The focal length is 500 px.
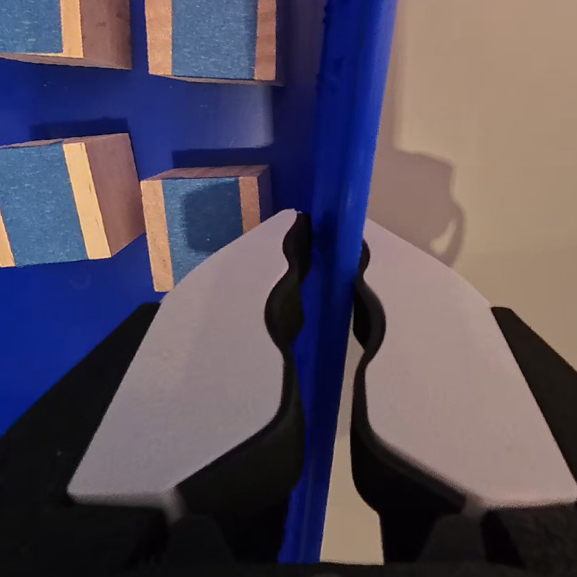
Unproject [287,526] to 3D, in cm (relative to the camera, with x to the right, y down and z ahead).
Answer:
(0.1, 7.7, 16.8)

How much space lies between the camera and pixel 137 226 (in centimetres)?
20.0

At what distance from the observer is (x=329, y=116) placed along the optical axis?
132 millimetres

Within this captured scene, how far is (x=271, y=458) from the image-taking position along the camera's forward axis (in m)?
0.071

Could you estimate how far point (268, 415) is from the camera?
74mm

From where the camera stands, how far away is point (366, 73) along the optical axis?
9.5cm

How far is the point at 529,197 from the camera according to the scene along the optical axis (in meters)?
0.195

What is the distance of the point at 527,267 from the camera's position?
0.205m

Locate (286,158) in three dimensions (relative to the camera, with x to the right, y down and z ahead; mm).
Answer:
(1, -52, 194)

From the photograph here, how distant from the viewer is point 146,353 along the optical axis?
0.281 ft

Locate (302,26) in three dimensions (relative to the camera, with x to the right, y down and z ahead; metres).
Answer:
(0.006, -0.097, 0.177)

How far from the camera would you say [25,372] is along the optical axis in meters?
0.238
